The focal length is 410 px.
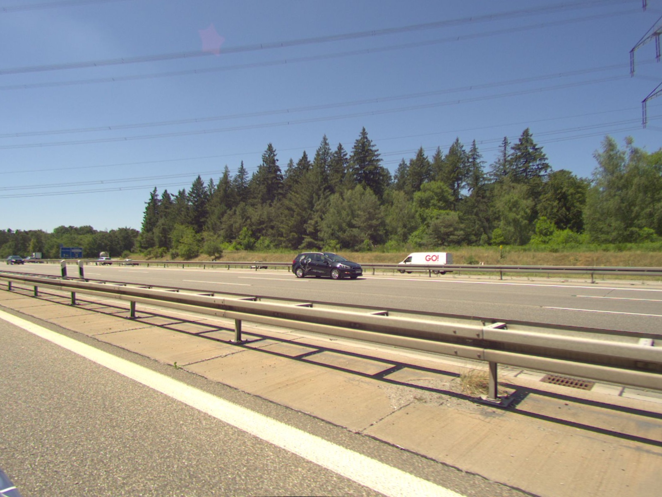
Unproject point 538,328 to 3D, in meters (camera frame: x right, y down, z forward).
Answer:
(3.88, 1.46, 8.07)

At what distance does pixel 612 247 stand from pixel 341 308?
173ft

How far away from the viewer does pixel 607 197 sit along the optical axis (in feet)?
188

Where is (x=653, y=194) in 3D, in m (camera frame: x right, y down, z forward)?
(39.91, -6.52, 54.38)

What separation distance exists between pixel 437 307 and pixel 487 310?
1237 mm

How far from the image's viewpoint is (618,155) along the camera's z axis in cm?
5634

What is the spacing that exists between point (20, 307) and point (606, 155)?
6642 cm

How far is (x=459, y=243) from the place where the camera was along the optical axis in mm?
74418

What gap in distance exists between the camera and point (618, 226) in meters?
55.5

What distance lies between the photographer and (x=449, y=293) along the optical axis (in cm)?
1459

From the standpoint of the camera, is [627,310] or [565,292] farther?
[565,292]

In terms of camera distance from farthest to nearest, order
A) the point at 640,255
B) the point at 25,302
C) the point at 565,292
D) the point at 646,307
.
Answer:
1. the point at 640,255
2. the point at 565,292
3. the point at 25,302
4. the point at 646,307

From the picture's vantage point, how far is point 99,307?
36.9 feet

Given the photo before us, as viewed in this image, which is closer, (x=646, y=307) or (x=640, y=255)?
(x=646, y=307)

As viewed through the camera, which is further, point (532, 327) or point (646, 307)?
point (646, 307)

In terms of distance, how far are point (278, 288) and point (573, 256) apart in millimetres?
45872

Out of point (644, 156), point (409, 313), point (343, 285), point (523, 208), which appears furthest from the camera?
point (523, 208)

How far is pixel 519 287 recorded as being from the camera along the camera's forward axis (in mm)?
16682

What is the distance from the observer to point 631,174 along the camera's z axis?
5606 cm

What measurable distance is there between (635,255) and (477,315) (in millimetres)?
47638

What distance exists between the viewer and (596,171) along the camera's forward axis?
60299mm

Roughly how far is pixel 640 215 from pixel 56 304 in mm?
64397

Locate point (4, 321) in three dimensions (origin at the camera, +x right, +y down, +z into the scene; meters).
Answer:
(-7.41, 1.61, 8.87)
